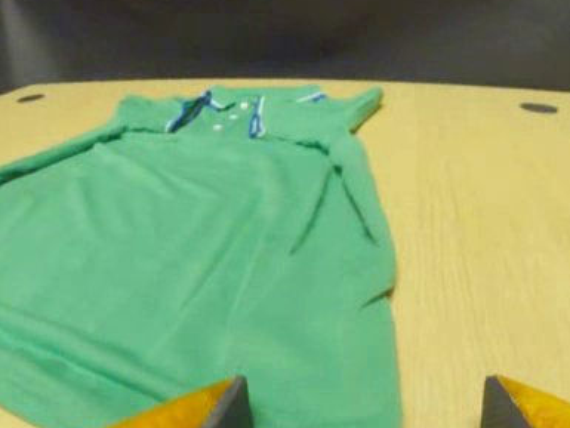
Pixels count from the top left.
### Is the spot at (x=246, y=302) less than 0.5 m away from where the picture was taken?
Yep

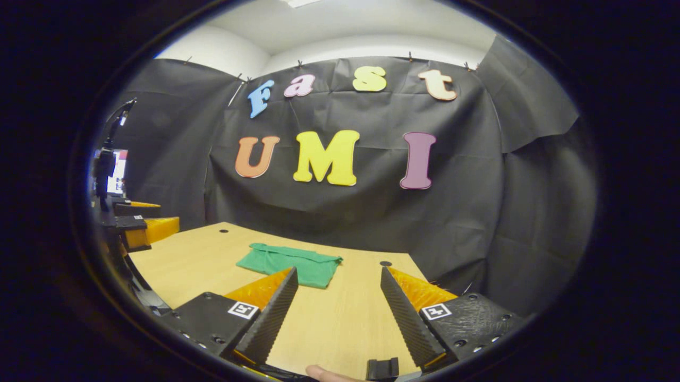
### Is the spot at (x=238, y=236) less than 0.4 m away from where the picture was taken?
Nope

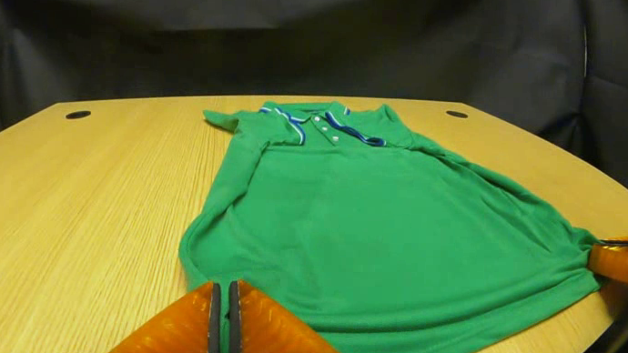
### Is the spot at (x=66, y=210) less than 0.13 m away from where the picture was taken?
Nope

